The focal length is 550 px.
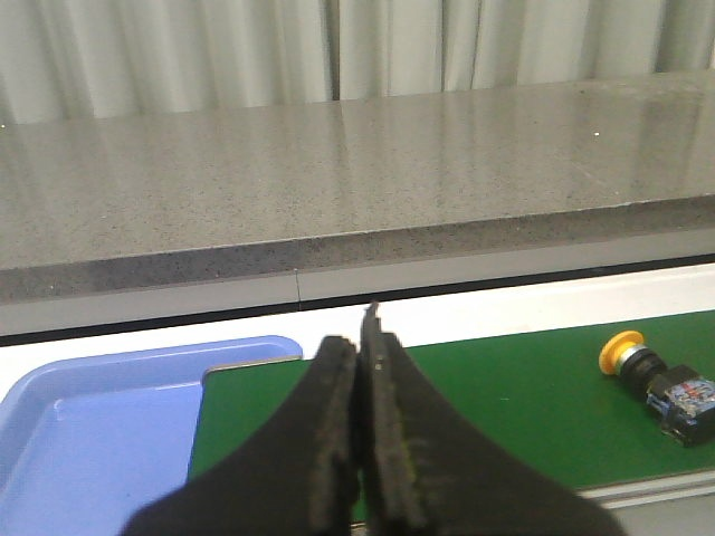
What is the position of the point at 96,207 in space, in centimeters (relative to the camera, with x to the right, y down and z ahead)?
(-33.7, -4.6, 70.9)

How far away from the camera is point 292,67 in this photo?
3.895 feet

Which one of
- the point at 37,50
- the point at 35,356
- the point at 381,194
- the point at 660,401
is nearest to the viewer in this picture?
the point at 660,401

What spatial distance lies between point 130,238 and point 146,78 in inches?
26.40

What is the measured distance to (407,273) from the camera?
64.2cm

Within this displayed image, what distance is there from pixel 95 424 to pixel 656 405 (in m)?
0.45

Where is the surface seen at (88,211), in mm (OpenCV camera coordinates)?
(-339, -40, 695)

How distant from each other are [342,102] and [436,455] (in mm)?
1178

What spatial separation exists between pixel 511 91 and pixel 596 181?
0.54 meters

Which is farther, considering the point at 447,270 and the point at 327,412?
the point at 447,270

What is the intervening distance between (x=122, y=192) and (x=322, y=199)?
11.06 inches

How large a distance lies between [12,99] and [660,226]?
3.815ft

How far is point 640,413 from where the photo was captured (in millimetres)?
376

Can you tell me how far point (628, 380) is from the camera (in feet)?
1.29

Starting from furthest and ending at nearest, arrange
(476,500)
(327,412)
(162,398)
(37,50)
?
(37,50) → (162,398) → (327,412) → (476,500)

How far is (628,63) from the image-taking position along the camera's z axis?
1.26 meters

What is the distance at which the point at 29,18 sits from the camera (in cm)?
104.7

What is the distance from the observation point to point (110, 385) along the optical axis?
20.57 inches

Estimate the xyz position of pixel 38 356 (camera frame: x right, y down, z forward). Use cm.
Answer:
(-33.9, 12.0, 58.5)

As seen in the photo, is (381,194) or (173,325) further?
(381,194)

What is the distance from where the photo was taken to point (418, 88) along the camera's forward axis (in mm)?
1217

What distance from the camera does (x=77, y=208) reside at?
70.8 cm

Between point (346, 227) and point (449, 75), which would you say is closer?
point (346, 227)
